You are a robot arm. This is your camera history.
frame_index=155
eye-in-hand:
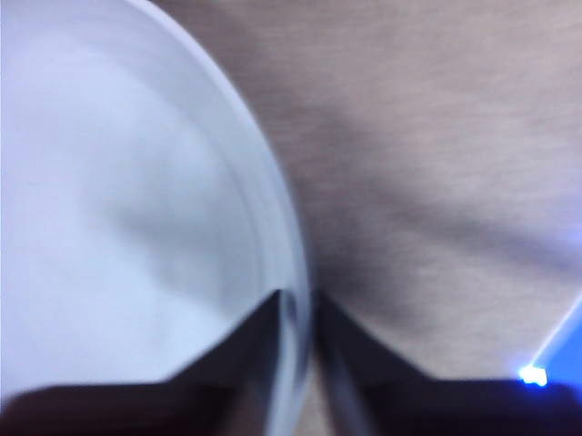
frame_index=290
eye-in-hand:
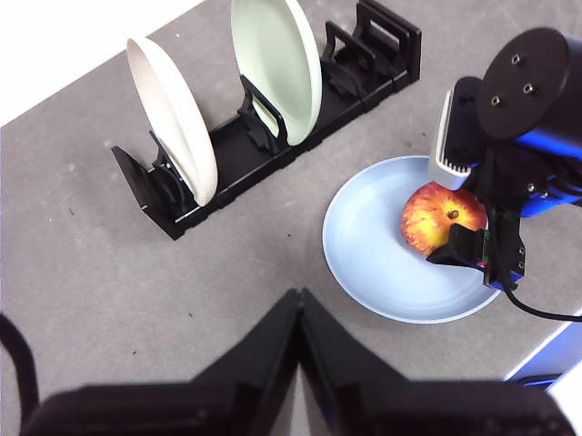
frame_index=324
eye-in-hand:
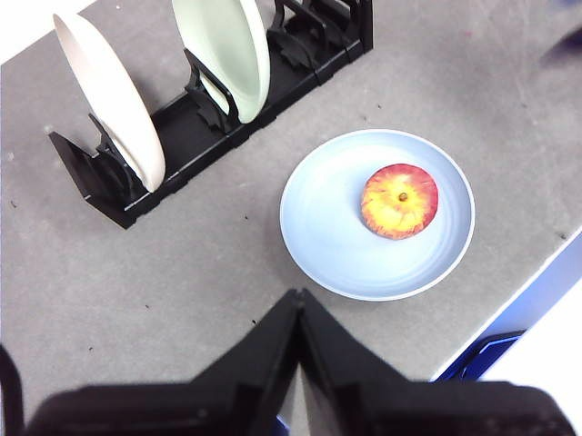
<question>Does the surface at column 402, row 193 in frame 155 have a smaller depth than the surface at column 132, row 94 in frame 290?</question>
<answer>yes</answer>
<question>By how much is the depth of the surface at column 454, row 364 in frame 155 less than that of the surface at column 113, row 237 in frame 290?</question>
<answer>40.2 centimeters</answer>
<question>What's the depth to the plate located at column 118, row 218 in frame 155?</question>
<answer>16.4 centimeters</answer>
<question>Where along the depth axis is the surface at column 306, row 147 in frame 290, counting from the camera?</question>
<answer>54.4 centimeters</answer>
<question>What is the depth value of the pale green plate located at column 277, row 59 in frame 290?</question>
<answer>51.2 centimeters</answer>
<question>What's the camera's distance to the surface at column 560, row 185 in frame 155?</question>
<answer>12.9 centimeters</answer>
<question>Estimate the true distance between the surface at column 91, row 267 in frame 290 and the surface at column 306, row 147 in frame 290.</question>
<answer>31.7 centimeters</answer>
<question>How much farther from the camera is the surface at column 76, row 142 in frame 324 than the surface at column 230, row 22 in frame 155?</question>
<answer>42.3 centimeters</answer>
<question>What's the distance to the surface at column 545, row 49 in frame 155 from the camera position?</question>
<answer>12.6 centimeters</answer>
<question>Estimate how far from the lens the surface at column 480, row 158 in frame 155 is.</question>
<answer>13.5 centimeters</answer>
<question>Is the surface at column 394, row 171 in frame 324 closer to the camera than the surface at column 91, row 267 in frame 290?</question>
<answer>yes</answer>
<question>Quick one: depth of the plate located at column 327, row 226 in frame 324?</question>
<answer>45.1 centimeters</answer>
